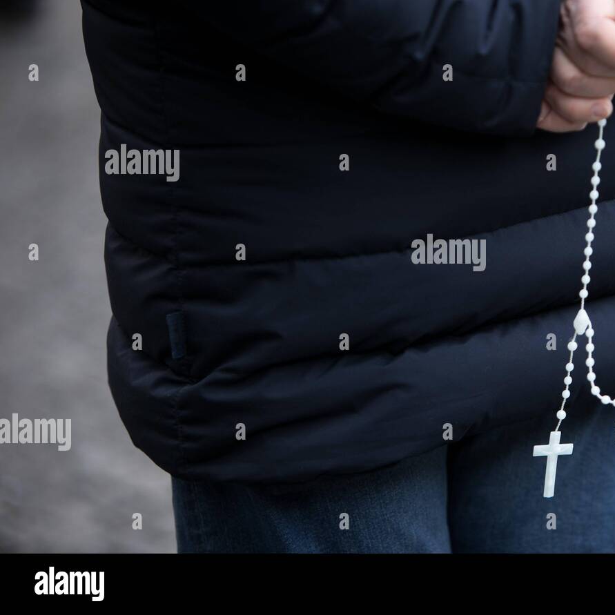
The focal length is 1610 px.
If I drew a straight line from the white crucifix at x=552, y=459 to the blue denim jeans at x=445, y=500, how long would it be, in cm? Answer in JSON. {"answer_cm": 7}
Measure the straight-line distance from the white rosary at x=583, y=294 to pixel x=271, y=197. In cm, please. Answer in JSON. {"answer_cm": 21}
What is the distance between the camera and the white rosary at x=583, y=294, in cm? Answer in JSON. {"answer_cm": 99}
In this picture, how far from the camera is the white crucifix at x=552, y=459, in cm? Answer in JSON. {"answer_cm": 104}
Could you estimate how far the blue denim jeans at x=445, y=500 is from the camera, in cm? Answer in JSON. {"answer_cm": 105}
